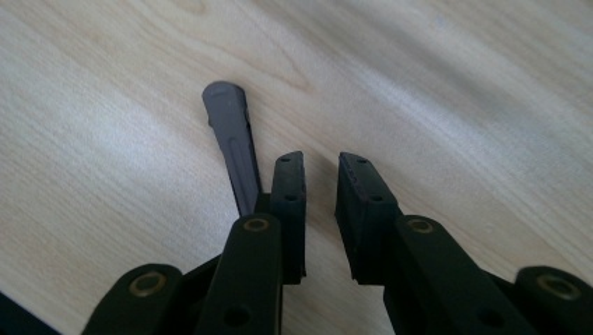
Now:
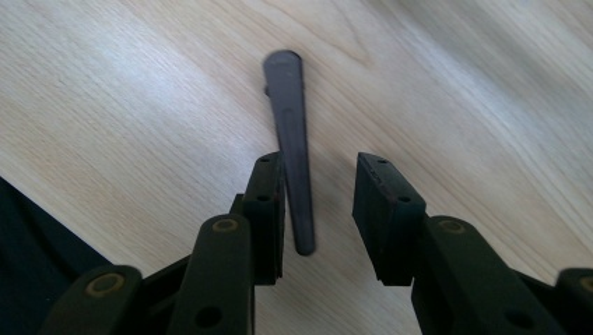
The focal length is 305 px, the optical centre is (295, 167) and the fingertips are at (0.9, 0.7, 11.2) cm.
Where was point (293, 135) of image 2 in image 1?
[241, 164]
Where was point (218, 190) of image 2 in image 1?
[176, 234]
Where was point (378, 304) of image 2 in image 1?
out of view
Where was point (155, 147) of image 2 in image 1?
[103, 191]
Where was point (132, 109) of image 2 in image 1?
[77, 155]
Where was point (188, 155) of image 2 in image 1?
[137, 197]
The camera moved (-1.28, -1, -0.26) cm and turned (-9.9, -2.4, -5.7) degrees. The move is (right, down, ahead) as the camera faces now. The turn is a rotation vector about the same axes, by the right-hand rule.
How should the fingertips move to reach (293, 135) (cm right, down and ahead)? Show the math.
Match in image 1: (241, 164)
Lens distortion: small
With the camera's turn undone = (241, 164) rotated by (9.9, 2.4, 5.7) degrees = (256, 106)
Shift in x = 256 - 293 = -37 px
Pixels from centre = 256 - 295 = -39 px
Depth = (focal length · move right - pixels from centre · move ahead) / shift = (305 · (-1.28) - (-39) · (-0.26)) / (-37) = (-390.4 - 10.14) / (-37) = -400.54 / (-37) = 10.8 cm
Right of the camera = (x - centre x) · depth / focal length = (293 - 295) · 10.8 / 305 = -0.1 cm
Down from the camera = (y - centre y) · depth / focal length = (135 - 167) · 10.8 / 305 = -1.1 cm
Offset = (right, down, depth) - fingertips = (-0.1, -1.1, 10.8) - (0.9, 0.7, 11.2) = (-1.0, -1.8, -0.4) cm
Between the fingers? no
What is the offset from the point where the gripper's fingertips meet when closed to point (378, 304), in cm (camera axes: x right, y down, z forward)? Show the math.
Match in image 1: out of view, so can't triangulate
Depth by eye ≈ 12.8 cm
Right of the camera = (x - centre x) · depth / focal length = (378 - 295) · 12.8 / 305 = 3.5 cm
Down from the camera = (y - centre y) · depth / focal length = (304 - 167) · 12.8 / 305 = 5.7 cm
Offset = (right, down, depth) - fingertips = (3.5, 5.7, 12.8) - (0.9, 0.7, 11.2) = (2.6, 5.0, 1.6) cm
Between the fingers? no
